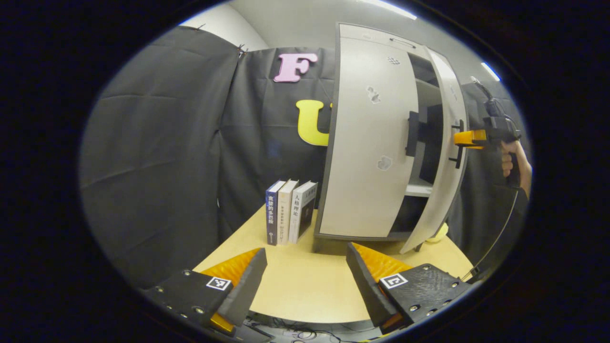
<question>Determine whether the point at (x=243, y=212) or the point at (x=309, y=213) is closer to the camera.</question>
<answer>The point at (x=309, y=213)</answer>
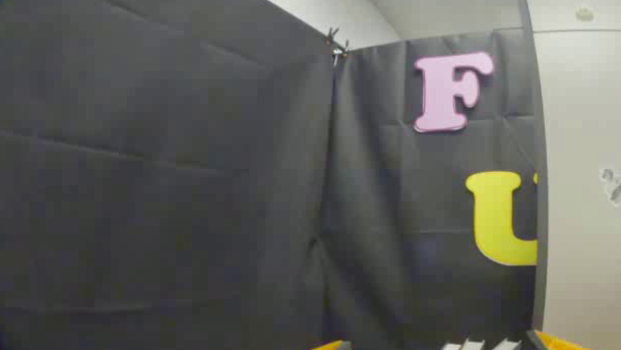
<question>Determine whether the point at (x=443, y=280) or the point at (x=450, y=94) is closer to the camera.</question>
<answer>The point at (x=443, y=280)</answer>
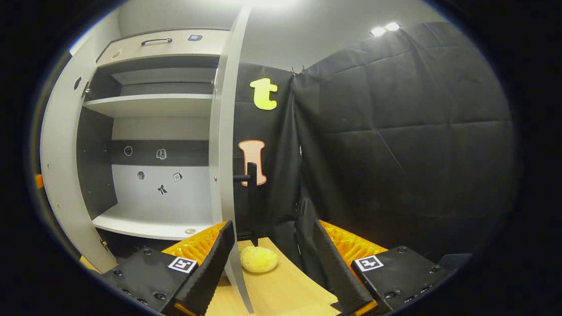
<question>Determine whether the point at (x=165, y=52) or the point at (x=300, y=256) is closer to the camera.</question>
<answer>The point at (x=165, y=52)</answer>
